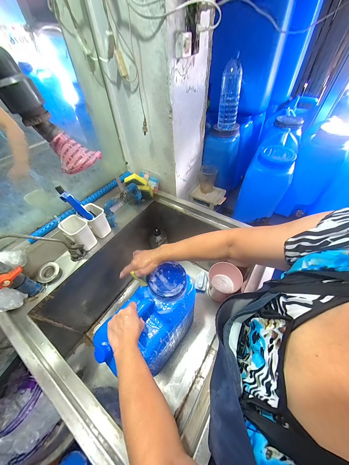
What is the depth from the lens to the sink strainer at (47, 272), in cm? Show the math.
Edges: (37, 273), (62, 273)
Actual size across the view ≈ 8.6 cm
Size in the image = 62 - 37 = 25 px
Focal length ≈ 170 px
Distance from the camera = focal length × actual size / size in the image = 170 × 8.6 / 25 = 58.5 cm
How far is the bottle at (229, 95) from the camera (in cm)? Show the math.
Edges: (238, 51), (227, 131)
Actual size across the view ≈ 33.7 cm
Size in the image = √((238 - 227)² + (131 - 51)²) = 81 px
Distance from the camera = focal length × actual size / size in the image = 170 × 33.7 / 81 = 70.7 cm
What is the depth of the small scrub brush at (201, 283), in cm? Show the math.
Edges: (202, 270), (199, 292)
Actual size across the view ≈ 12.0 cm
Size in the image = √((202 - 199)² + (292 - 270)²) = 22 px
Distance from the camera = focal length × actual size / size in the image = 170 × 12.0 / 22 = 92.7 cm
